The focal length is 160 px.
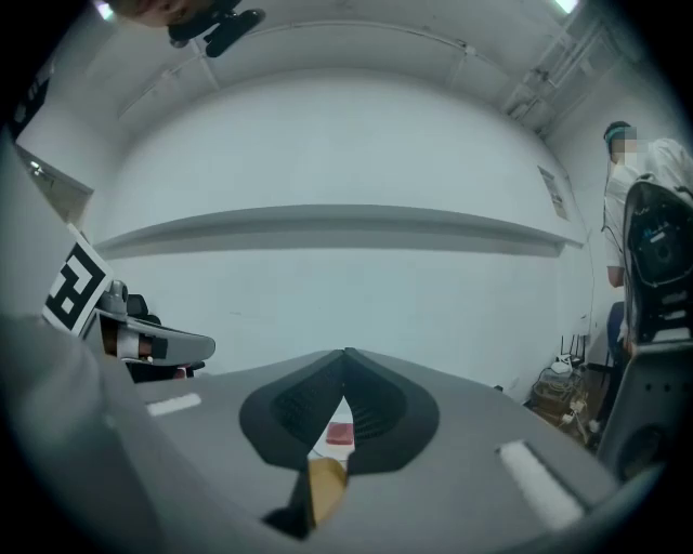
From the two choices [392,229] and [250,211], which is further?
[392,229]

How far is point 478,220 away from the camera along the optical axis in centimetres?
83.3

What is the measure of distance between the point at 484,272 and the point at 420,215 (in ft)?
1.920

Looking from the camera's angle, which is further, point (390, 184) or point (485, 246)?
point (485, 246)

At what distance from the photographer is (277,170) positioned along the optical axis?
75.1cm

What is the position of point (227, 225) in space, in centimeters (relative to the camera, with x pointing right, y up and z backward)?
(-74.9, 30.6, -87.6)

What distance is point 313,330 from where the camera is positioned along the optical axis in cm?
80.5

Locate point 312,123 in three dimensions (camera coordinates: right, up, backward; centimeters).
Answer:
(-21.6, 94.1, -79.8)

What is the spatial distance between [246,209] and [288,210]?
0.737 feet

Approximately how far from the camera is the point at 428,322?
826 mm

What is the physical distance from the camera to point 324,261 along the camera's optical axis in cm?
86.4

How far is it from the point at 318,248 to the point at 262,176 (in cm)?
50.1

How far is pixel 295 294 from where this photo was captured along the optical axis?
0.833 meters

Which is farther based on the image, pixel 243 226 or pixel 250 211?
pixel 243 226

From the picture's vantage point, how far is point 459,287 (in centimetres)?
86.8

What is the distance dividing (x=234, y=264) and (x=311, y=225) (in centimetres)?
50.8

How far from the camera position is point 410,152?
2.638 ft

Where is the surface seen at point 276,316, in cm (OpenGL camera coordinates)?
(-37.2, -22.5, -81.3)

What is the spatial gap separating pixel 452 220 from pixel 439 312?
55.6 centimetres

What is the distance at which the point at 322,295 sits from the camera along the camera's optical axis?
836 millimetres

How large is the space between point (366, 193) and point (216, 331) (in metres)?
1.145
